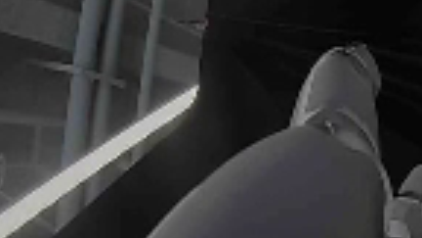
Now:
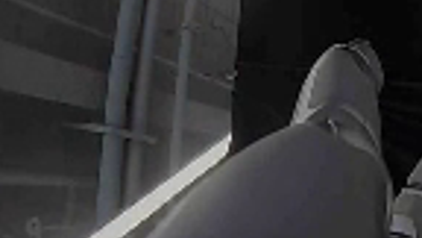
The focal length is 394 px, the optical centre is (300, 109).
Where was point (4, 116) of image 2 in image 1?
out of view
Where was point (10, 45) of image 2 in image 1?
out of view
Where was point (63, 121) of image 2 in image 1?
[32, 59]
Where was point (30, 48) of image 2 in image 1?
out of view
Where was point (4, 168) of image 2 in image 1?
out of view
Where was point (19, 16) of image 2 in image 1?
out of view
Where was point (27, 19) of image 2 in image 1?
out of view
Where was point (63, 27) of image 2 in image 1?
out of view
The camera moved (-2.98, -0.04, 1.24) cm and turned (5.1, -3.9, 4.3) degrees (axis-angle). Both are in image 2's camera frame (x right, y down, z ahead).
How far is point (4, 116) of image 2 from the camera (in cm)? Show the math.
Same point in image 1: out of view, so can't triangulate
Depth ≈ 203.3 cm
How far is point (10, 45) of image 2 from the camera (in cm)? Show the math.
Same point in image 1: out of view, so can't triangulate
Depth ≈ 201.0 cm
